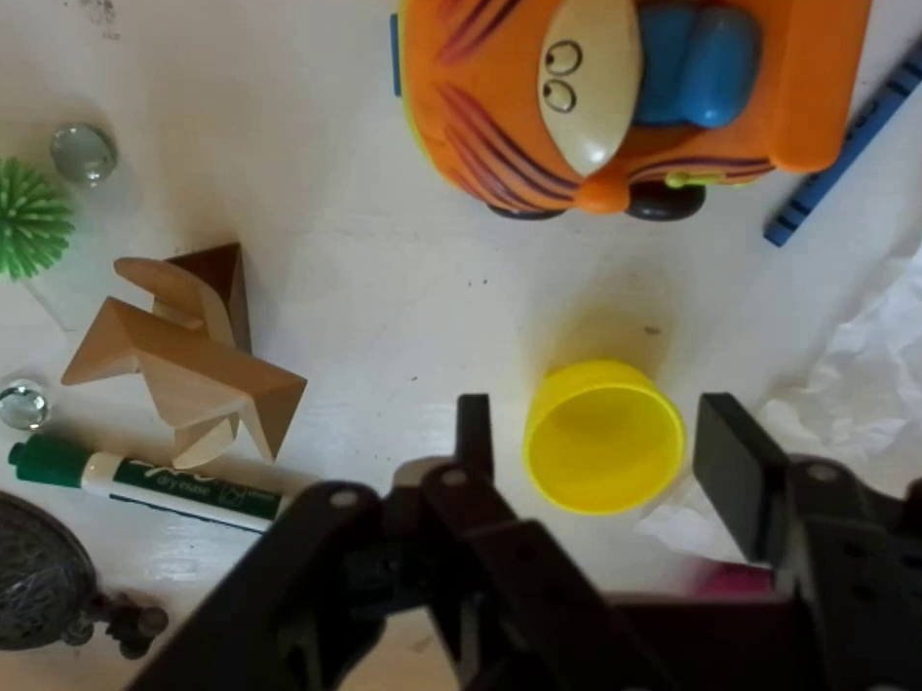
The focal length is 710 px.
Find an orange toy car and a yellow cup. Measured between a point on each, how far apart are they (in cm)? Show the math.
Orange toy car: pixel (621, 78), depth ~ 16.9 cm
Yellow cup: pixel (605, 446), depth ~ 28.6 cm
Gap in the image plane ~ 10.5 cm
Depth gap = 28.6 - 16.9 = 11.7 cm
Distance = sqrt(gap in the image plane**2 + depth gap**2) = sqrt(10.5**2 + 11.7**2) = 15.7 cm
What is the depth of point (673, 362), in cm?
28.3
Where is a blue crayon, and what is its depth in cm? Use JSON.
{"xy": [865, 130], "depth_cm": 23.8}
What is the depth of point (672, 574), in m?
0.336
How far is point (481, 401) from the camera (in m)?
0.162
